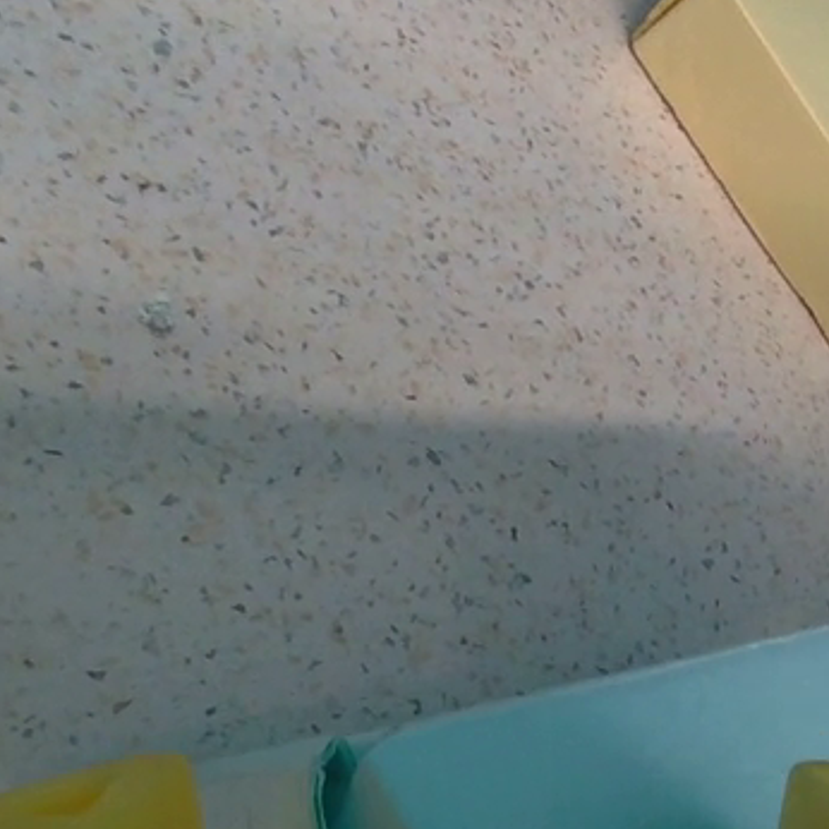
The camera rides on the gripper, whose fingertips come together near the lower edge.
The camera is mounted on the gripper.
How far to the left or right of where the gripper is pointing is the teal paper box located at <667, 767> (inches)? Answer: 0.8 to the right
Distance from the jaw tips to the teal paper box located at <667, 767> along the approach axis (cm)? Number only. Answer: 1.3
